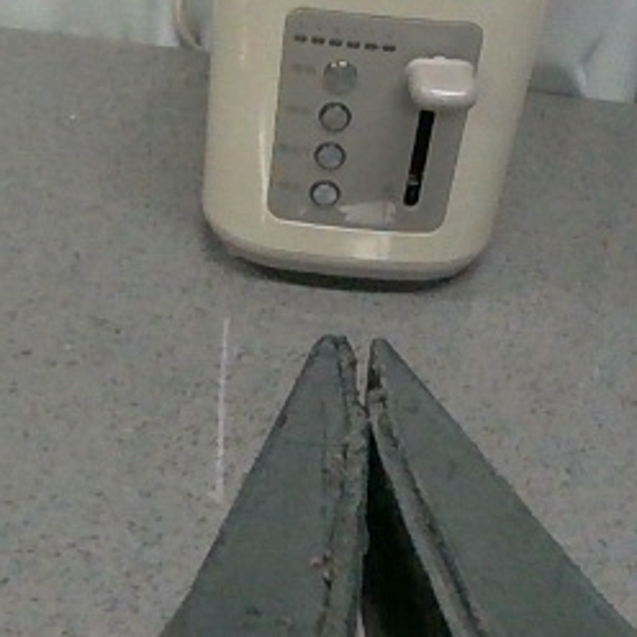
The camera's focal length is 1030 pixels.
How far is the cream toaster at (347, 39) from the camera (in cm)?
45.6
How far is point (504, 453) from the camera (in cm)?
43.7
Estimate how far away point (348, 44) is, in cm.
43.8
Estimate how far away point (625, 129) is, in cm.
68.3
